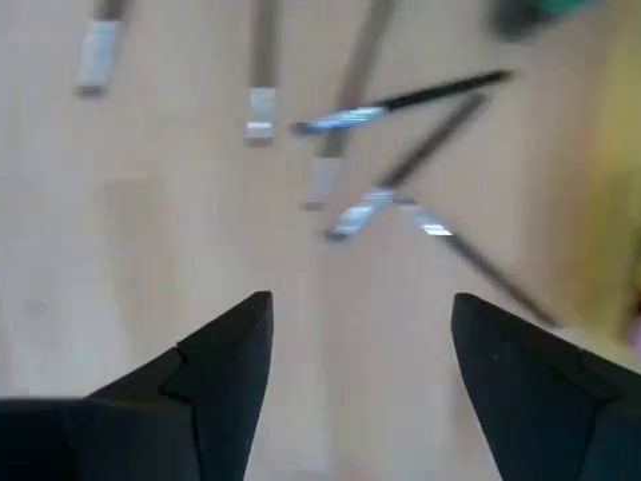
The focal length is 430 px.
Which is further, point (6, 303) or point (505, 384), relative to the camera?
point (6, 303)

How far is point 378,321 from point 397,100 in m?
0.147

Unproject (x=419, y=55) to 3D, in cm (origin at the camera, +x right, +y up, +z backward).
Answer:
(6.1, 11.3, -26.3)

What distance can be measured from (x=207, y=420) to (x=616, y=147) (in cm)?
29.9

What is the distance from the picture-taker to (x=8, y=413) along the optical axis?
0.117ft

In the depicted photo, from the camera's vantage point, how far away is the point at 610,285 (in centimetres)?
23.8

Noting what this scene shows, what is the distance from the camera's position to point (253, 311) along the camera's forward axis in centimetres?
9.3

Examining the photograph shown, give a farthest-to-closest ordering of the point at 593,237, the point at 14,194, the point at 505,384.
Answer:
the point at 14,194
the point at 593,237
the point at 505,384

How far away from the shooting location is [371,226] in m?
0.288

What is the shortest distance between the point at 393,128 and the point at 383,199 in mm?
45

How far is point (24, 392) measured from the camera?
332mm

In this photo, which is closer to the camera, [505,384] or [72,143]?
[505,384]

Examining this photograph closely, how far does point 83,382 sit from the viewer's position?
0.328 metres

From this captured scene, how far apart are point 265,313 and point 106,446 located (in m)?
0.056

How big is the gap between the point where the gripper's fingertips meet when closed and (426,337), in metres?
0.210

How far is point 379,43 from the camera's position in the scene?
26.3cm

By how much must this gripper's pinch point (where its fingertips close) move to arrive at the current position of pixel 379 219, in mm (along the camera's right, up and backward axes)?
(27, 32, -178)

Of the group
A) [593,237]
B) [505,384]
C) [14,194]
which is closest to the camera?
[505,384]

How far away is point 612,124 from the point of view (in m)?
0.264

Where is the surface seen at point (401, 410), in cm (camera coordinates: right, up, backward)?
(5.9, -12.5, -31.8)

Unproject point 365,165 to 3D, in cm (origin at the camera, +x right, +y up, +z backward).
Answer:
(2.9, 4.9, -28.0)

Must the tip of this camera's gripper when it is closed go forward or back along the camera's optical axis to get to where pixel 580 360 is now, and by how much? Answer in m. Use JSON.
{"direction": "back", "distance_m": 0.039}

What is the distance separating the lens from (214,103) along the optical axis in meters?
0.277

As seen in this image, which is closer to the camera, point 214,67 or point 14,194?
point 214,67

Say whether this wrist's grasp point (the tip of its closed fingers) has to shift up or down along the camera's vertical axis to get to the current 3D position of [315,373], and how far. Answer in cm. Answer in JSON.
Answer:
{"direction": "down", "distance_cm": 7.8}

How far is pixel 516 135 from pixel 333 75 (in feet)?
0.396

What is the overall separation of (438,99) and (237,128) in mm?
129
